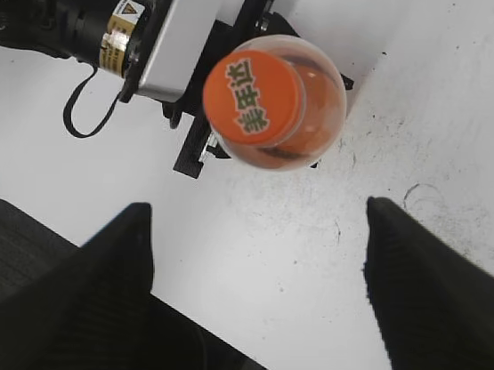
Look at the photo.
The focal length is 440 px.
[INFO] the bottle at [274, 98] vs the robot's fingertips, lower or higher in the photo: higher
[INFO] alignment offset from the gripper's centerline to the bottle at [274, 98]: right 0.5 centimetres / up 3.1 centimetres
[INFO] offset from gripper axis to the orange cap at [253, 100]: left 0.1 centimetres / up 3.0 centimetres
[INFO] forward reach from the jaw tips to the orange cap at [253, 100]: 2.6 centimetres
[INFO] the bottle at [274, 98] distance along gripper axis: 2.6 centimetres
